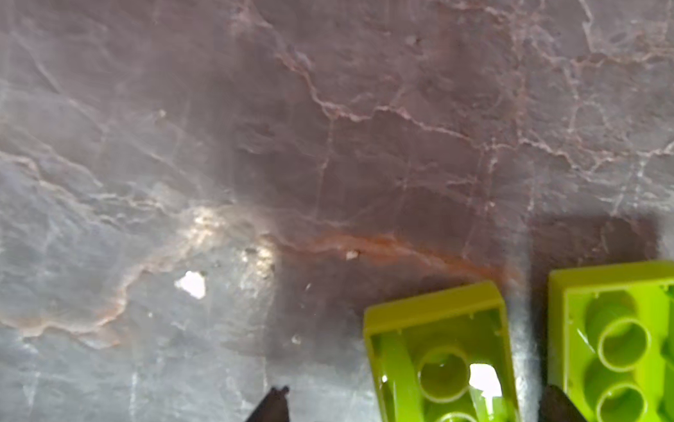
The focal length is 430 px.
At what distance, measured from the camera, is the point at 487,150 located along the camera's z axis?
0.097m

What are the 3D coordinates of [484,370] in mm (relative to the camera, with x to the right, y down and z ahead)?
(35, 35, 100)

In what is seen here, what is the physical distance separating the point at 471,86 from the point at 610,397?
0.079 m

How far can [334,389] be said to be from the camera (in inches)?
4.67

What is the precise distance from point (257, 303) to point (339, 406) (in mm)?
34

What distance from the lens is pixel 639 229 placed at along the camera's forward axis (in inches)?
3.88

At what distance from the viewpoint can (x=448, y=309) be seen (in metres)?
0.095

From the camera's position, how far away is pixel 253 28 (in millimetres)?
95

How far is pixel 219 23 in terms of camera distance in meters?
0.096

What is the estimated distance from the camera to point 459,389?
0.098 m

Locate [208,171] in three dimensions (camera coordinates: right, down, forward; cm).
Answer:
(-2.8, -0.9, 10.5)

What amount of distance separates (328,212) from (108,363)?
6.5 centimetres

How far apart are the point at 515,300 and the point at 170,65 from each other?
96mm

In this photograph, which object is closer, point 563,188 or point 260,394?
point 563,188

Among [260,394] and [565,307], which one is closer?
[565,307]

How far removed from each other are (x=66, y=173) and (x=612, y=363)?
0.431 feet

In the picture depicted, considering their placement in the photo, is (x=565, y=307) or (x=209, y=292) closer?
(x=565, y=307)

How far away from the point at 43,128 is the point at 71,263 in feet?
0.097

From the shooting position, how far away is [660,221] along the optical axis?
97 millimetres

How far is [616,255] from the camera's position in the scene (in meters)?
0.101

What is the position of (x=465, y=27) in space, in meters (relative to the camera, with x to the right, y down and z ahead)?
(0.029, -0.038, 0.090)
